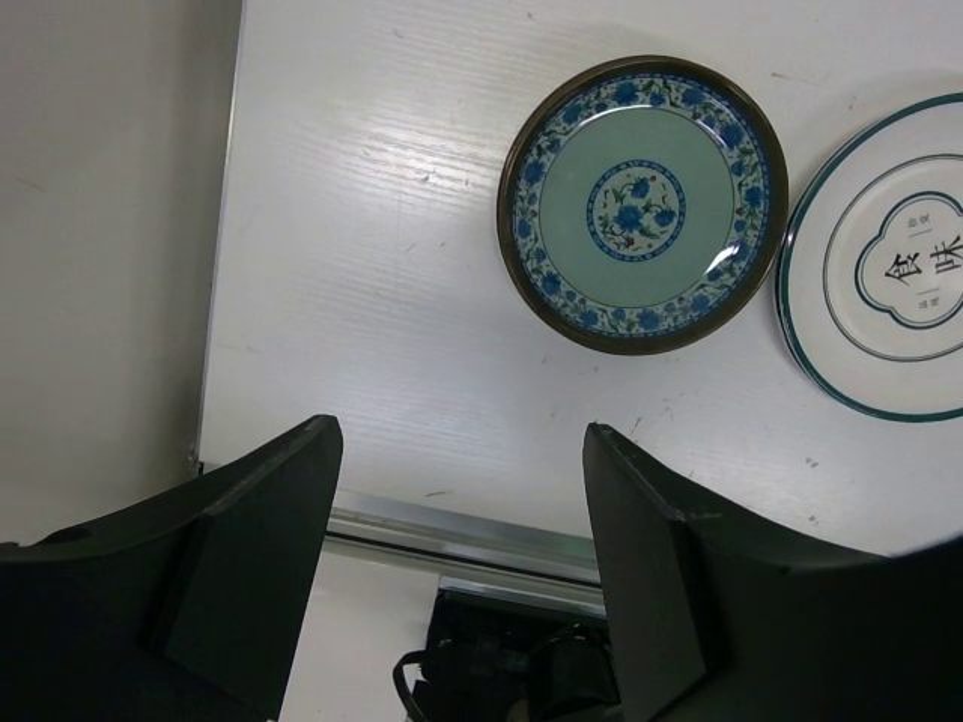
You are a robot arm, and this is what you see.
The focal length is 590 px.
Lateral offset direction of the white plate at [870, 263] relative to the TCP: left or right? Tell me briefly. I'd say right.
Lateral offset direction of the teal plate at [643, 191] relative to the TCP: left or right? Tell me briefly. I'd say right.
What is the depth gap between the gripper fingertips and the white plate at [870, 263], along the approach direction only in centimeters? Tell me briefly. Estimated 17.9 cm.
